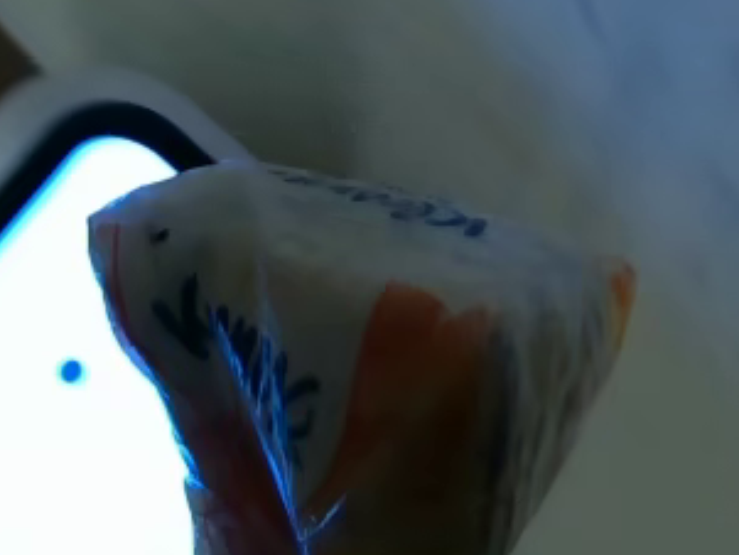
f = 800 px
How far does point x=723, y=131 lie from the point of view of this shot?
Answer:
0.163 m
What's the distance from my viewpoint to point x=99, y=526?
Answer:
0.132 m
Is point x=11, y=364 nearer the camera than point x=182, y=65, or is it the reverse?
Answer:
point x=11, y=364
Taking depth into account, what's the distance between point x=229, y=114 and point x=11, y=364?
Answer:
0.108 m
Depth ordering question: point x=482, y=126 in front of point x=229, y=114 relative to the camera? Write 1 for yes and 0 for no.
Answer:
1
